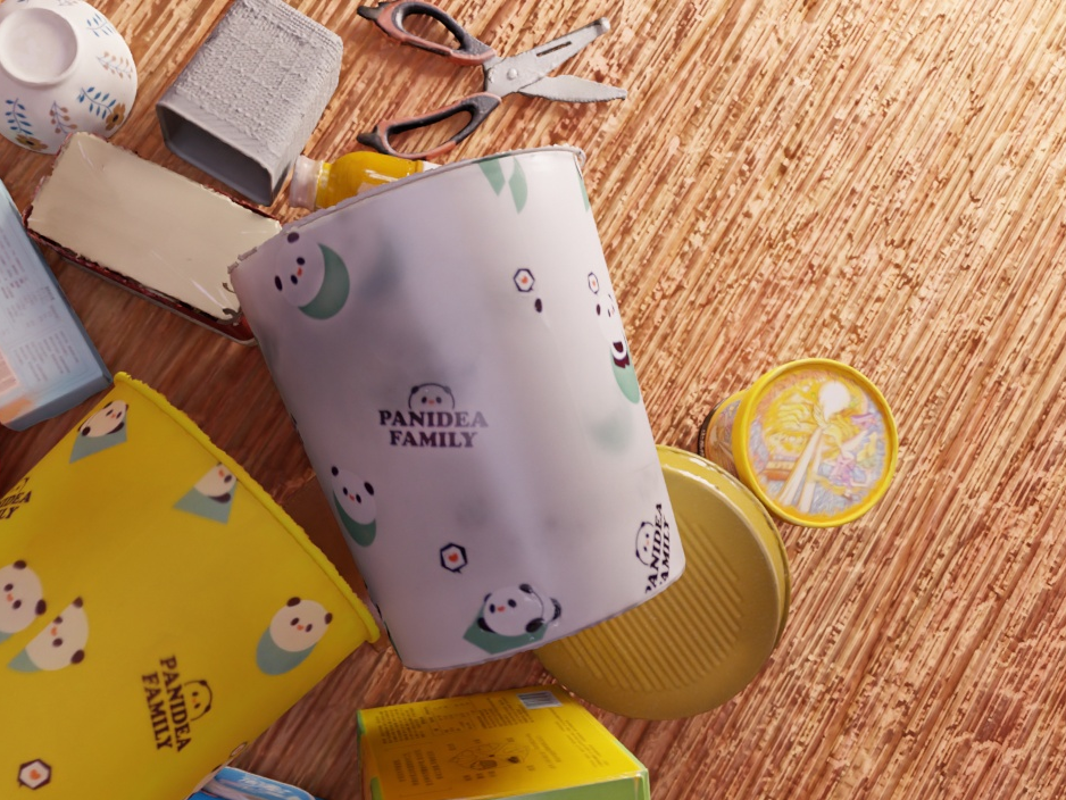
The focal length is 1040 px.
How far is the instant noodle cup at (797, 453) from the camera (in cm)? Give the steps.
Opposite edges: (726, 398), (865, 513)
Actual size ≈ 13.4 cm
Apparent size = √((865 - 726)² + (513 - 398)²) = 180 px
Distance = focal length × actual size / apparent size = 1040 × 13.4 / 180 = 77.4 cm
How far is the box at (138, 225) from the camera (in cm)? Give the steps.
Opposite edges: (26, 225), (253, 334)
Actual size ≈ 17.2 cm
Apparent size = √((253 - 26)² + (334 - 225)²) = 252 px
Distance = focal length × actual size / apparent size = 1040 × 17.2 / 252 = 71.0 cm
